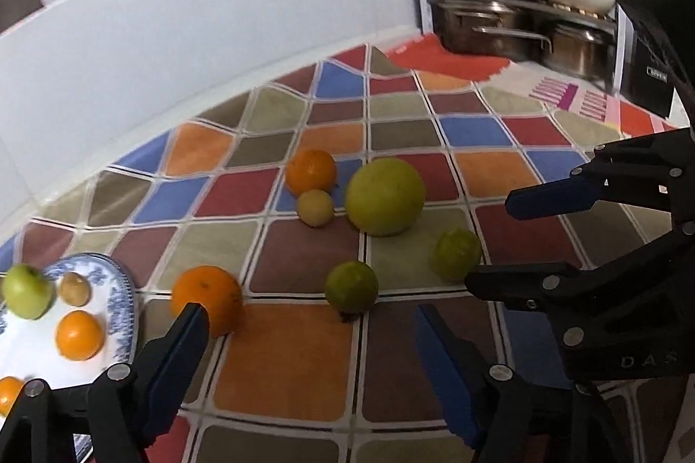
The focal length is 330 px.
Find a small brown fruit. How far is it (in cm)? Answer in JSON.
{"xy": [74, 288], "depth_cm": 20.3}
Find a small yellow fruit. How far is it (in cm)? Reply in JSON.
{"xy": [315, 207], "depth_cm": 22.0}
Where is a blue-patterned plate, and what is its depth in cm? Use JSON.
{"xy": [121, 286], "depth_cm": 20.5}
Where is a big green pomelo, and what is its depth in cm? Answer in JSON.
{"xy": [385, 196], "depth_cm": 18.5}
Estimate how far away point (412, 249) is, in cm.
19.7
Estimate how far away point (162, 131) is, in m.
0.339
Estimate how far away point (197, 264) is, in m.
0.225
